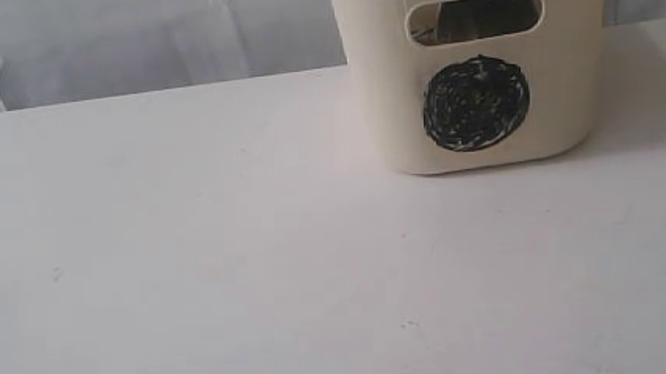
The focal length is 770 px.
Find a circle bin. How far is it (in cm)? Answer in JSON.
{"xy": [490, 86], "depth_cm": 46.5}
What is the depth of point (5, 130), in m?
0.70
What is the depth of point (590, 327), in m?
0.37
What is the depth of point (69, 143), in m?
0.65
